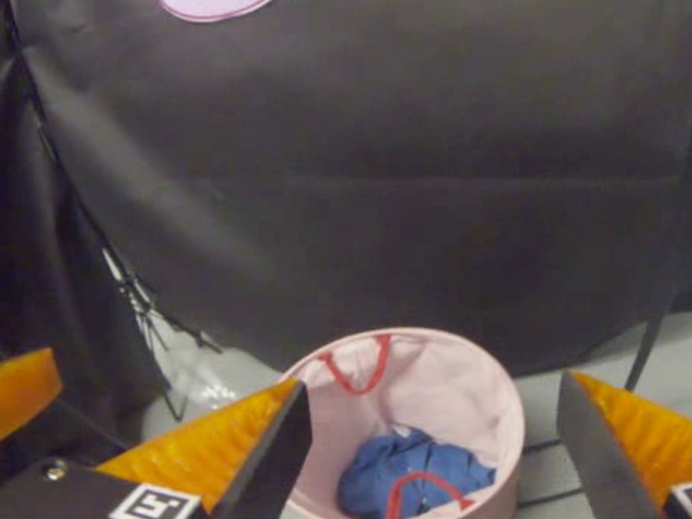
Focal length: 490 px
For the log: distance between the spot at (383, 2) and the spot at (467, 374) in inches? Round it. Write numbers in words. Twenty-four inches
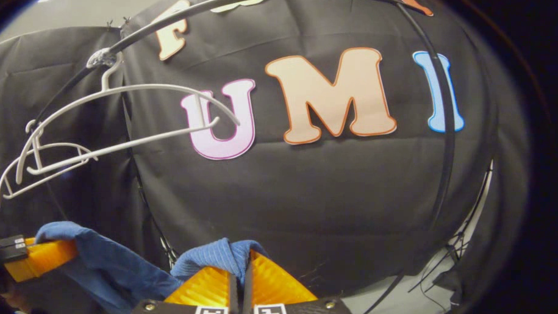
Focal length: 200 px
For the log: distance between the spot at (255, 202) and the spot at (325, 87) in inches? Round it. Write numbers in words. Nineteen inches
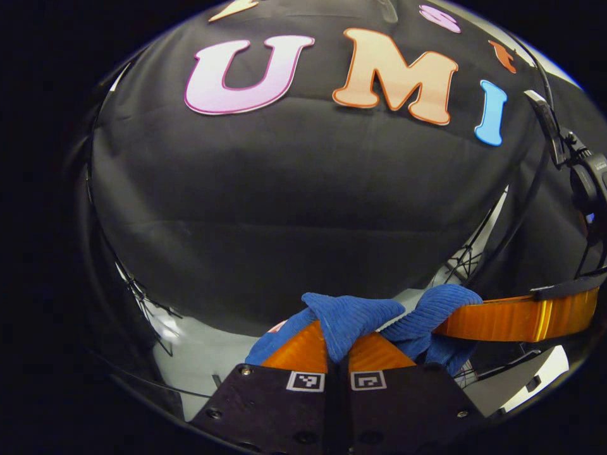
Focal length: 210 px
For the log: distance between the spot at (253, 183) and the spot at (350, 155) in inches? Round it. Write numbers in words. Nine inches
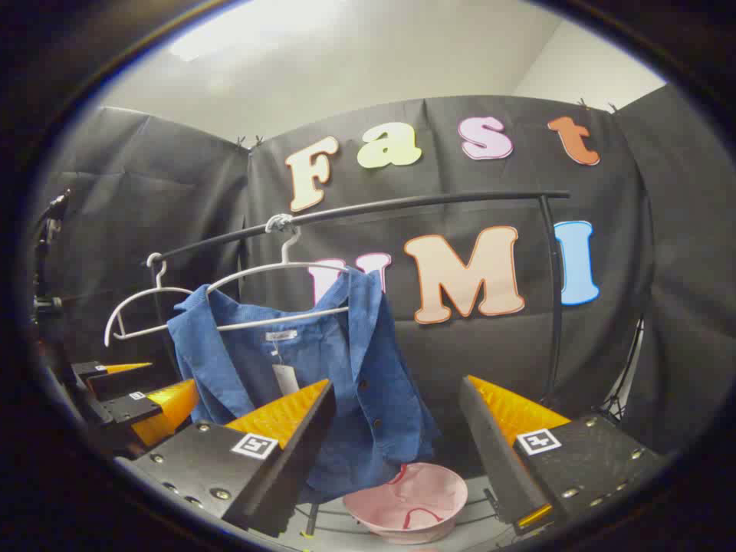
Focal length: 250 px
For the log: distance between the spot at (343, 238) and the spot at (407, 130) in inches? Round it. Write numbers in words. Twenty-one inches
